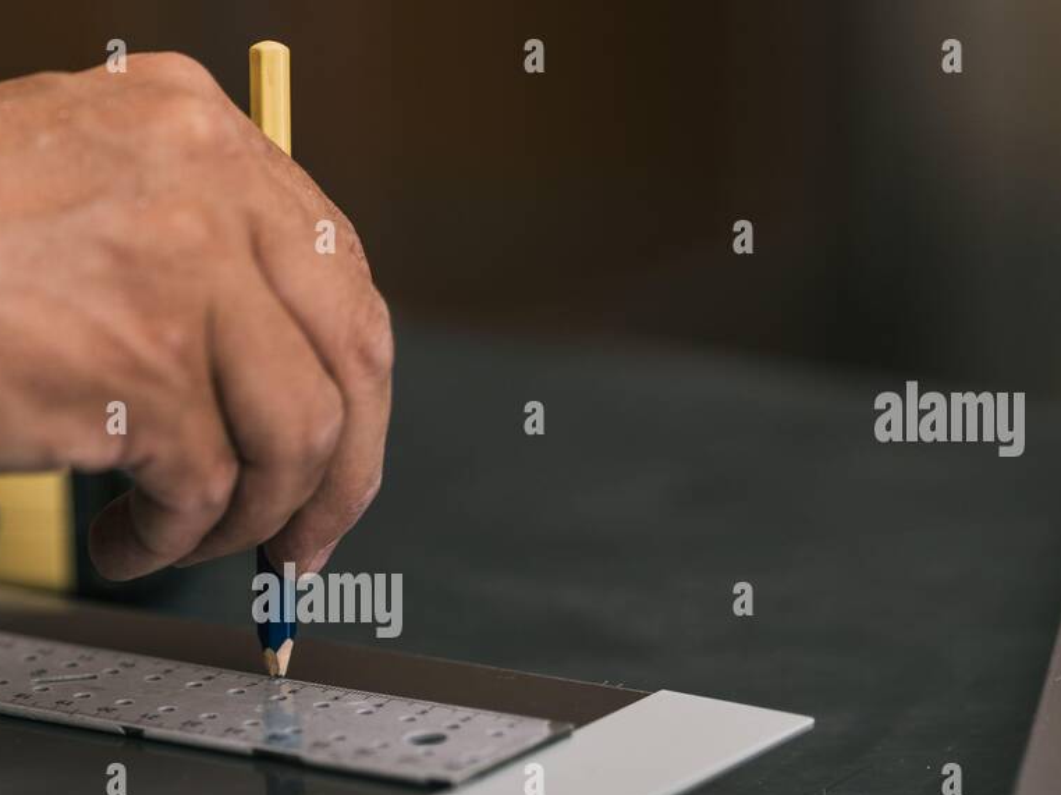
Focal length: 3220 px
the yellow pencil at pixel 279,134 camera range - 24 in
